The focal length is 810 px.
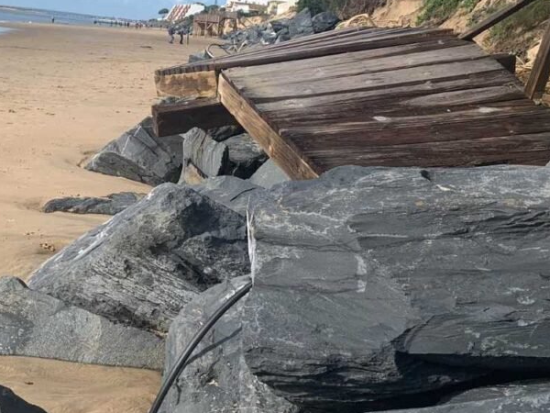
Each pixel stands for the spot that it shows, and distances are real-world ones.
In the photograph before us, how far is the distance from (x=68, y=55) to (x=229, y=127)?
75.9ft

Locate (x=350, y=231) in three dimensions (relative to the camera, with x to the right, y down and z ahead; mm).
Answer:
(241, 82, 2691)

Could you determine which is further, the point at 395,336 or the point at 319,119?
the point at 319,119

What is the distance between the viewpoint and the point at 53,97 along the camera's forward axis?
14999 millimetres

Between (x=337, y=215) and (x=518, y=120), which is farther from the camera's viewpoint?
(x=518, y=120)

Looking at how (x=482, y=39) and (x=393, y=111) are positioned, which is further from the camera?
(x=482, y=39)

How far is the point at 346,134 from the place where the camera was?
4.77 meters

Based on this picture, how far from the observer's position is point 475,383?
8.85 feet

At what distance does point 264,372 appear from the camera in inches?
104

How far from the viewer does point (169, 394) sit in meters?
3.27

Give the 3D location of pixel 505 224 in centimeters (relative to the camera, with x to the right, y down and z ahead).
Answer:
(72, 6, 268)

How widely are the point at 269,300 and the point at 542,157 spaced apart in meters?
2.66

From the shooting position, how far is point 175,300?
12.7 ft

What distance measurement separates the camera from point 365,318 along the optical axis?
261cm

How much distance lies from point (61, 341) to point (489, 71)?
3.53 meters

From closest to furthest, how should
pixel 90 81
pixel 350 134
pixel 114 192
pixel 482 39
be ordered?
pixel 350 134, pixel 114 192, pixel 482 39, pixel 90 81

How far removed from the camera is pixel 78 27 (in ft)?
237

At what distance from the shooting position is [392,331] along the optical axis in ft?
8.38

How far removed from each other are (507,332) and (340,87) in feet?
10.4

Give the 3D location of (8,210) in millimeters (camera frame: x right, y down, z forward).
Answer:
(-2288, 37, 6772)

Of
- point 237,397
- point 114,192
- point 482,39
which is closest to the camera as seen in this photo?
point 237,397

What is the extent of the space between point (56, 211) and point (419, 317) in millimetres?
4877

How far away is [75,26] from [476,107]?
74.8 metres
